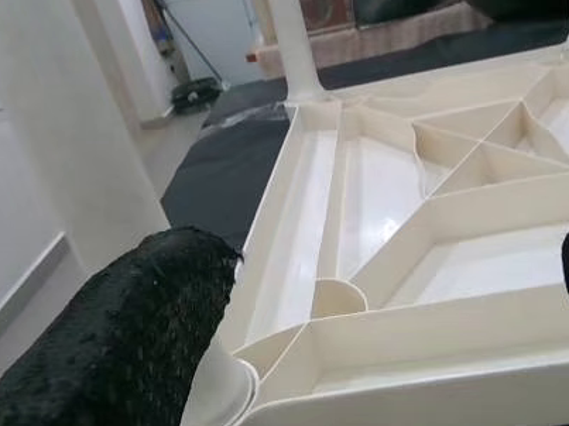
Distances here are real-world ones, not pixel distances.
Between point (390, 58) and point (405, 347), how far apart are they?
57.3 centimetres

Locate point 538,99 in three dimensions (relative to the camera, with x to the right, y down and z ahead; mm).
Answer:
(203, -91, 442)

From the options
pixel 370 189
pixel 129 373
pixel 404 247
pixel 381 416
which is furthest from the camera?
pixel 370 189

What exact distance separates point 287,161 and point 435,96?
166 millimetres

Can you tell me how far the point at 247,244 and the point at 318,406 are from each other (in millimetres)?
123

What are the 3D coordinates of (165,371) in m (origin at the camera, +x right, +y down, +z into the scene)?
(-0.016, 0.021, 0.079)

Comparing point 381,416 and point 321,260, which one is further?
point 321,260

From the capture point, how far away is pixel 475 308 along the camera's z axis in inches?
8.47

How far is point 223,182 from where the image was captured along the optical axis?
1.446 feet

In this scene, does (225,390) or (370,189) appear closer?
(225,390)

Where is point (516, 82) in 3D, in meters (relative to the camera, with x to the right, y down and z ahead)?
(0.203, -0.115, 0.486)

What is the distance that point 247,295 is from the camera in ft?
0.93

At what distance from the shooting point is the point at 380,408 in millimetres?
194

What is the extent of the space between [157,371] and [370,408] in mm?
133

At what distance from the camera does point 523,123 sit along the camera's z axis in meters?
0.41

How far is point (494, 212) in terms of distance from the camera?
29.4cm

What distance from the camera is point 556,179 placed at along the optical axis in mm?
285

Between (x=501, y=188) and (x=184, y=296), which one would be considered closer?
(x=184, y=296)

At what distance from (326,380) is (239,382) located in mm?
45

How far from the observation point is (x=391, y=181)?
400mm

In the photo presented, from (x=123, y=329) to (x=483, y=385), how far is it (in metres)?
0.15

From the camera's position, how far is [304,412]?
194 millimetres

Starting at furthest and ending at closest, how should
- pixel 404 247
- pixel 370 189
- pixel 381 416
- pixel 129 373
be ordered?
pixel 370 189 > pixel 404 247 > pixel 381 416 > pixel 129 373
